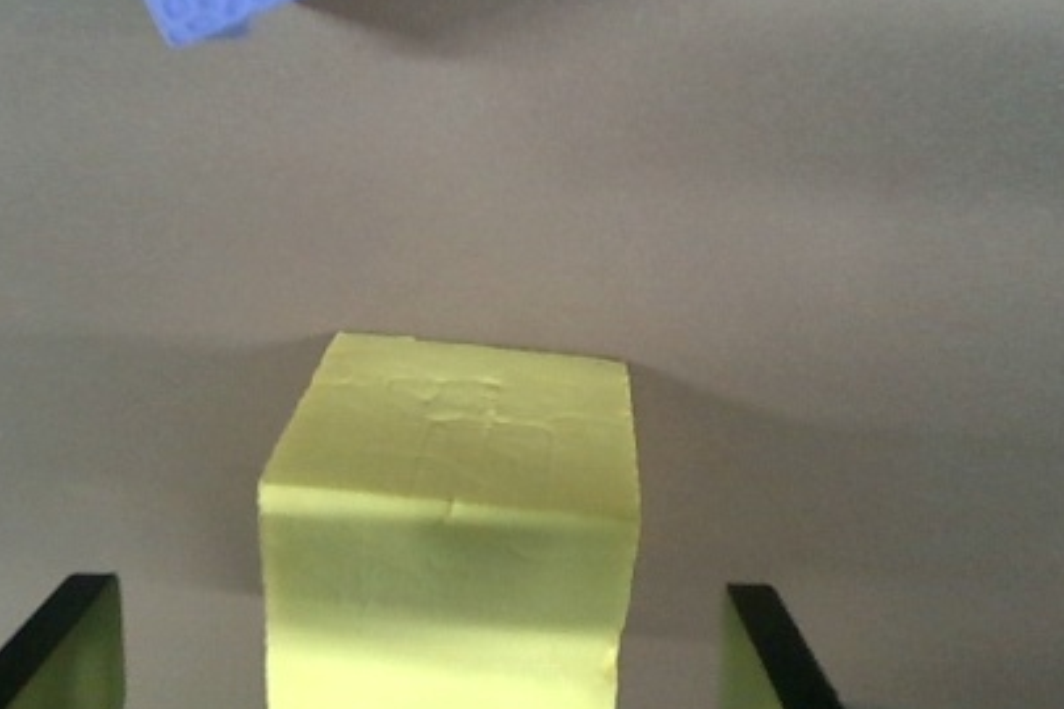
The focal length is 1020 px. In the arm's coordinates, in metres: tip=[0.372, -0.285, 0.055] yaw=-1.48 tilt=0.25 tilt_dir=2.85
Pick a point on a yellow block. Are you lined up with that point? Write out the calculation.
Yellow block: at (450, 594)
Going straight down, the gripper lands at: (426, 616)
Offset right in the image: about 0.004 m
Offset up in the image: about 0.005 m
Image right, in the arm's axes = (cos(yaw), sin(yaw)) = (cos(-1.48), sin(-1.48)) = (0.091, -0.996)
Image up, in the arm's axes = (-sin(yaw), cos(yaw)) = (0.996, 0.091)
Move = offset right * image right + offset up * image up = 0.004 * (0.091, -0.996) + 0.005 * (0.996, 0.091) = (0.005, -0.004) m
New position = tip + move = (0.372, -0.285) + (0.005, -0.004) = (0.377, -0.289) m
Distance to move = sqrt(0.005^2 + (-0.004)^2) = 0.006 m
Lined up (within 0.02 m)? 0.006 < 0.02, so yes
